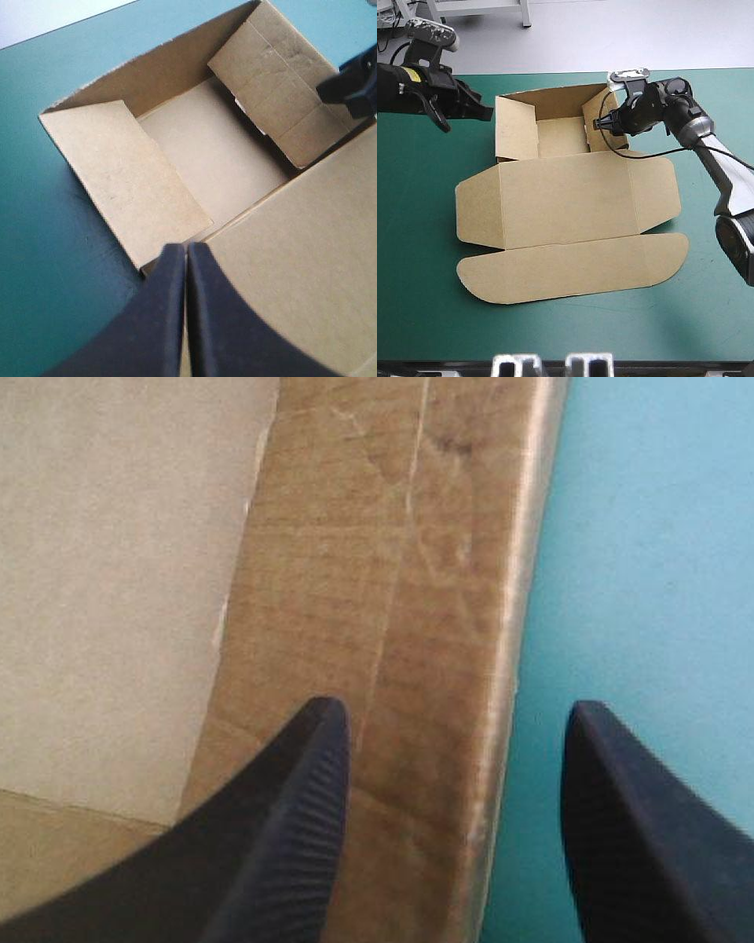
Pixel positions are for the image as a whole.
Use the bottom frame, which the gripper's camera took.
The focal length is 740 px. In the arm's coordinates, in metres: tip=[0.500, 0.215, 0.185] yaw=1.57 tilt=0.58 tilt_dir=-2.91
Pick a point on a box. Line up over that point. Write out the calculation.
Box: at (419, 533)
Going straight down, the gripper lands at: (454, 752)
Gap right in the image ≈ -0.008 m
Gap up in the image ≈ 0.039 m
Image right, in the arm's axes = (cos(yaw), sin(yaw)) = (cos(1.57), sin(1.57)) = (0.001, 1.000)
Image up, in the arm's axes = (-sin(yaw), cos(yaw)) = (-1.000, 0.001)
Move = gap right * image right + gap up * image up = -0.008 * (0.001, 1.000) + 0.039 * (-1.000, 0.001) = (-0.039, -0.008) m
Target = tip + move = (0.500, 0.215) + (-0.039, -0.008) = (0.461, 0.207) m
Length of the move = sqrt((-0.039)^2 + (-0.008)^2) = 0.040 m
Lined up to begin with (within 0.02 m)? 0.040 >= 0.02, so no
